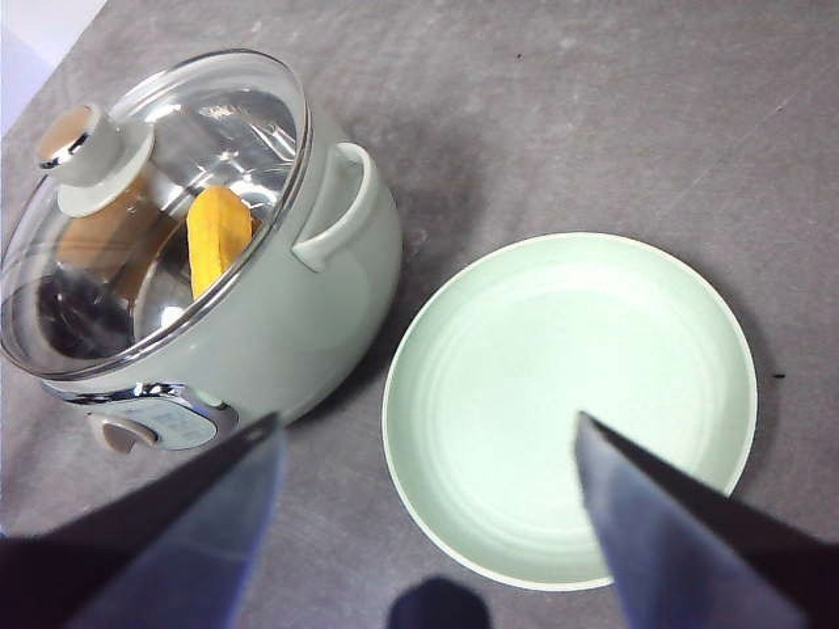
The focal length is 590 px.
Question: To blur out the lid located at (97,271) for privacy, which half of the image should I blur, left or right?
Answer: left

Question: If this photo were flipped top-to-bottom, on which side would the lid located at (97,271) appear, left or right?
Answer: left

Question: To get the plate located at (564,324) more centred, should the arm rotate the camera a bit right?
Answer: yes

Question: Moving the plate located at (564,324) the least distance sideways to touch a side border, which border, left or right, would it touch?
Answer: right

